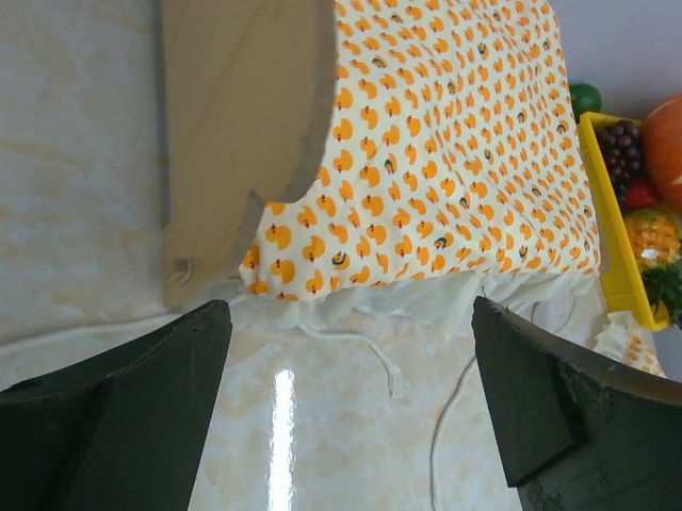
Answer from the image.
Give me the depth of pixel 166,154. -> 0.360 meters
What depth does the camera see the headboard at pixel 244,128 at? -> 0.178 meters
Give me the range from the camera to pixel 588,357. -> 0.091 meters
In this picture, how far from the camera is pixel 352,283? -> 0.297 meters
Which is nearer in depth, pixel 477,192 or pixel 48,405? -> Pixel 48,405
